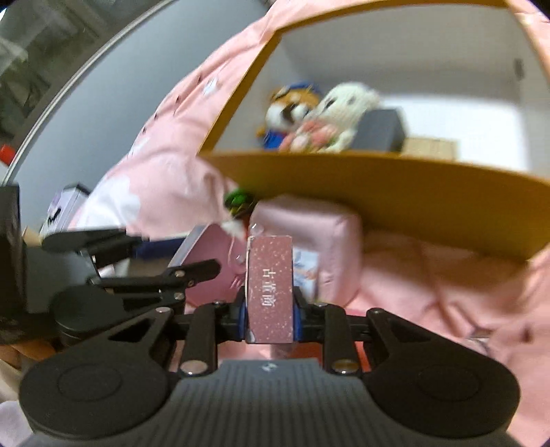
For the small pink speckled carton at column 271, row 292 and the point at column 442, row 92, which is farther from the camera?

The point at column 442, row 92.

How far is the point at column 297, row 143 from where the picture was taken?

20.2 cm.

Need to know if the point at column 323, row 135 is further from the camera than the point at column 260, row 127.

Nope.

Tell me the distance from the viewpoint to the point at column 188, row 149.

27.5 cm.

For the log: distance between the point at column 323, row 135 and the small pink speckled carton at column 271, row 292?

14.2 cm.

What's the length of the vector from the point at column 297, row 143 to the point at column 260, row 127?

7.5 cm.

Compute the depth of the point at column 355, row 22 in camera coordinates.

20.2 cm.

